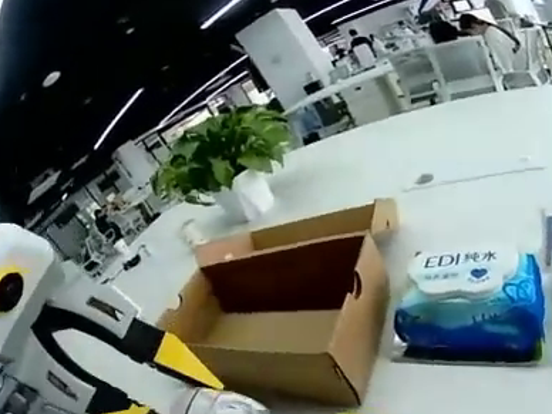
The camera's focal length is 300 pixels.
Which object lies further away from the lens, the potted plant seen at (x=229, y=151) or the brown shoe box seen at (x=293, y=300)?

the potted plant

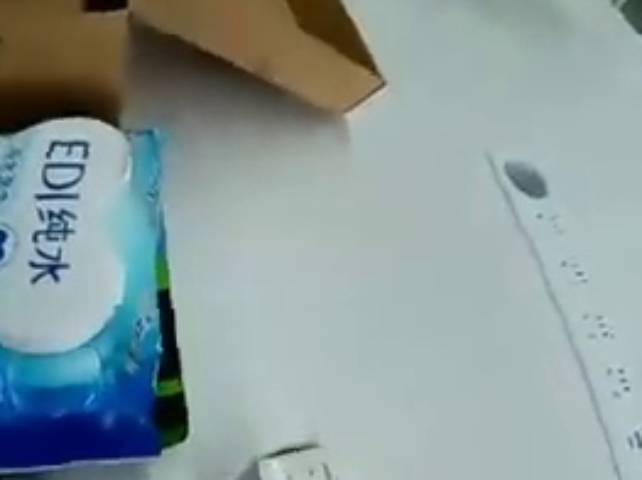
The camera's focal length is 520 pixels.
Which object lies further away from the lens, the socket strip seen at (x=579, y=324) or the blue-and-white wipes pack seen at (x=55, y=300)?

the socket strip

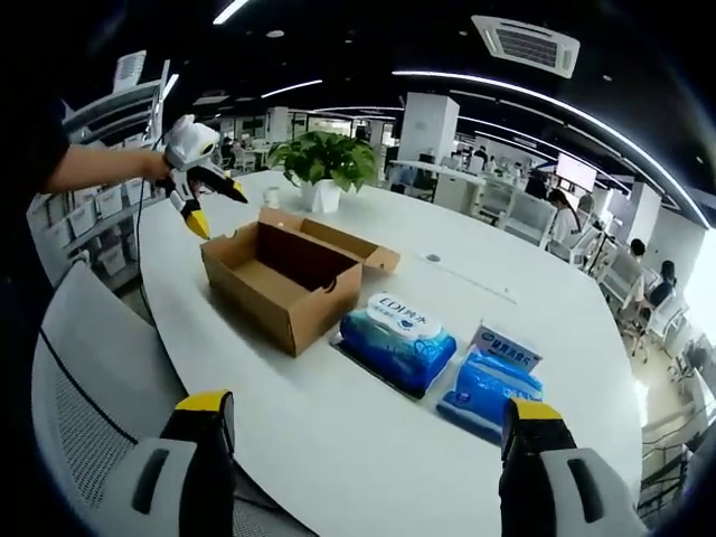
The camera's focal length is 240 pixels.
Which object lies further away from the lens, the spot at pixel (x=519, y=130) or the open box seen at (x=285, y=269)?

the spot at pixel (x=519, y=130)

